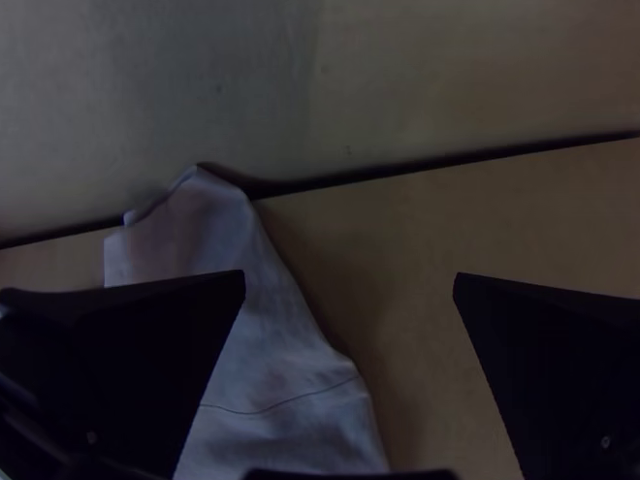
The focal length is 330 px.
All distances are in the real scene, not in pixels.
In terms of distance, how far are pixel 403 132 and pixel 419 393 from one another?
16.3 centimetres

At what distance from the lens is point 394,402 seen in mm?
181

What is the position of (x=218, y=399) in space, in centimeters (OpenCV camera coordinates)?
(-6.8, 10.6, 19.6)

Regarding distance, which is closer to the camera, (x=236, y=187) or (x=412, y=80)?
(x=412, y=80)

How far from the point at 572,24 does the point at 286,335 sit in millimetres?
234

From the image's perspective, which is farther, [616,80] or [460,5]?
[616,80]

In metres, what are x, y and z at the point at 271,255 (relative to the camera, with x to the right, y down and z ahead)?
(-0.031, 0.010, 0.211)

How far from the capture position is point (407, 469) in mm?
167

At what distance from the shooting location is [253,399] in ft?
0.624

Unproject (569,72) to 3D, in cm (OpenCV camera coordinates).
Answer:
(15.2, -9.8, 14.1)

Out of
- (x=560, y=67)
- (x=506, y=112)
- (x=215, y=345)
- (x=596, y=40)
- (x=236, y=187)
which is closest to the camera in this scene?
(x=215, y=345)

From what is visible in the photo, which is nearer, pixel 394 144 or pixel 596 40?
pixel 596 40

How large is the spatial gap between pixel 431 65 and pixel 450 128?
0.063 metres

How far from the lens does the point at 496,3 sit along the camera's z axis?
4.07 inches

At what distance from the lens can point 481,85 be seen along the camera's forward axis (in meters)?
0.158

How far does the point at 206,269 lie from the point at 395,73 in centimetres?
17.2

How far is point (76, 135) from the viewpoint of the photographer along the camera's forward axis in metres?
0.162

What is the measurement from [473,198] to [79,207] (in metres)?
0.330

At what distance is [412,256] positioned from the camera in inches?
7.94

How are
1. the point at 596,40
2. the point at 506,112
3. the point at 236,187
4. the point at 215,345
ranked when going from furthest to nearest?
the point at 236,187 > the point at 506,112 > the point at 596,40 > the point at 215,345

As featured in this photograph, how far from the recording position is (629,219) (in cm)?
17.4

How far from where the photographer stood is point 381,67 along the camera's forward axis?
5.72 inches

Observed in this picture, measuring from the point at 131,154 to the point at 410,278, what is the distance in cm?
19.8
